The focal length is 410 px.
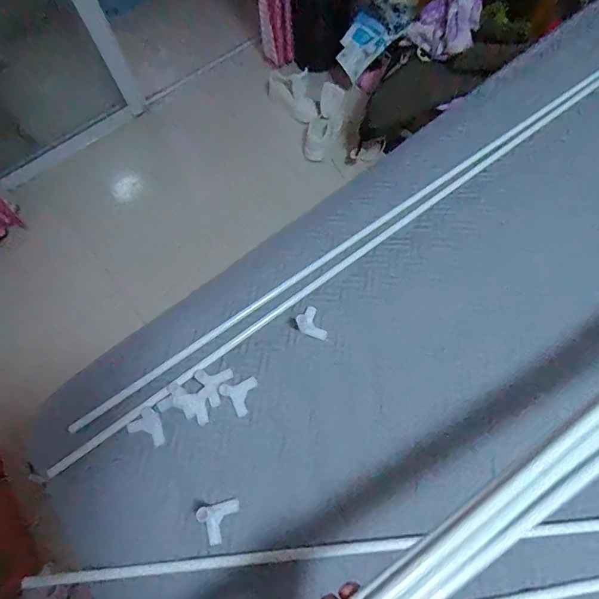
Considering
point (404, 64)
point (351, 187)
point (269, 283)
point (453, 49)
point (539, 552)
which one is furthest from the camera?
point (404, 64)

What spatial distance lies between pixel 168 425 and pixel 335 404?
29.3 cm

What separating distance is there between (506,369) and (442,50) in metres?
1.049

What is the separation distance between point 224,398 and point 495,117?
87.5 centimetres

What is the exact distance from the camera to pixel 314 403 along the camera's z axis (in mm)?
732

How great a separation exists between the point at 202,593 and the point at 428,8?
1677mm

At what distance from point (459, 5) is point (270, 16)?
85.0 centimetres

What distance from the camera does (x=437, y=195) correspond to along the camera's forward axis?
87.8 cm

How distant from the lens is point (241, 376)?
737mm

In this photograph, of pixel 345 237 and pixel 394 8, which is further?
pixel 394 8

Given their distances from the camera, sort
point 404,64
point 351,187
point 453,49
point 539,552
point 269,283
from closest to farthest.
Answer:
point 539,552 → point 269,283 → point 351,187 → point 453,49 → point 404,64

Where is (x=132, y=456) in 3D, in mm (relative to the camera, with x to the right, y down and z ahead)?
(-283, 265, 693)

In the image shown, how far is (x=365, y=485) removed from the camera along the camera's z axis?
0.662m

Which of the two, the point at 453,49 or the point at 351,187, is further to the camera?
the point at 453,49

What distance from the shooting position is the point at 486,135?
939 mm

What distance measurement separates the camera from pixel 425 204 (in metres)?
0.869

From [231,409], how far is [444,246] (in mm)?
528

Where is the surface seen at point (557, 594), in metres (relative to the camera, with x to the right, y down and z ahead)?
(0.364, 0.417, 0.578)

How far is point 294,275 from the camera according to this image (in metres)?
0.813

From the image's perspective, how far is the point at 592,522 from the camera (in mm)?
611

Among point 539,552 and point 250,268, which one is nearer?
point 539,552

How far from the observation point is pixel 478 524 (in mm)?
412

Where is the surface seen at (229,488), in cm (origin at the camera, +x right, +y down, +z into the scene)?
(-11.3, 30.8, 66.6)
